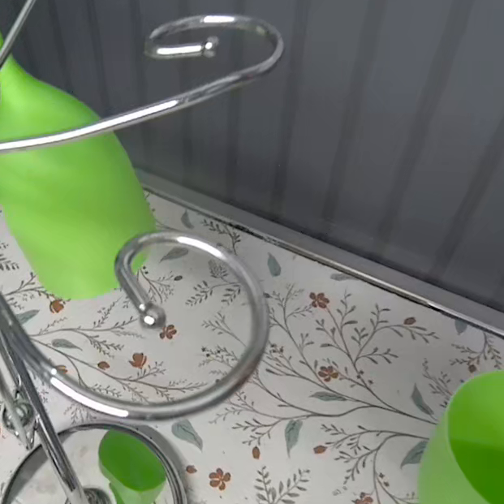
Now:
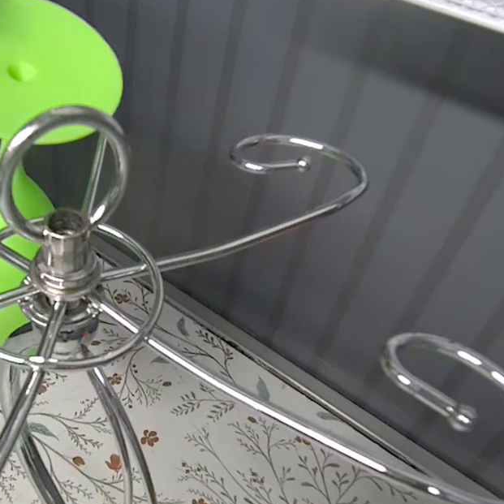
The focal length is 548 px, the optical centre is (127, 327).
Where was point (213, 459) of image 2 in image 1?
[232, 339]
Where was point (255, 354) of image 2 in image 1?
[263, 232]
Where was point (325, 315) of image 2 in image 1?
[326, 176]
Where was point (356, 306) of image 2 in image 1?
[355, 159]
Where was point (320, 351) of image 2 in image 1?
[328, 214]
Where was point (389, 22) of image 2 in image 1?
out of view
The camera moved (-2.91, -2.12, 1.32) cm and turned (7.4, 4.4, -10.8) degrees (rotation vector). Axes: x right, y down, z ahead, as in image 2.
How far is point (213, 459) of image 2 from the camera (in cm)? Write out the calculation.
Same point in image 1: (232, 339)
Lens distortion: small, but non-square pixels can throw off triangulation
Depth ≈ 49.2 cm
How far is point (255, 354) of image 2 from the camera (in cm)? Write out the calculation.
Same point in image 1: (263, 232)
Lens distortion: small, but non-square pixels can throw off triangulation
Depth ≈ 58.1 cm
